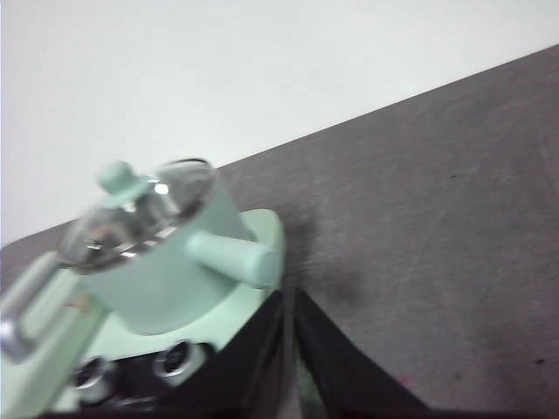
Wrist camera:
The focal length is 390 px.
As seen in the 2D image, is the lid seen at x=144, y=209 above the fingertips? yes
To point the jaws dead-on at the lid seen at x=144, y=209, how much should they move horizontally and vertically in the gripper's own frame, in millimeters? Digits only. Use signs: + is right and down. (-126, 54)
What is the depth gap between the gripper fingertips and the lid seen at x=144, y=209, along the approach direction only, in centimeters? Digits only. 22.0
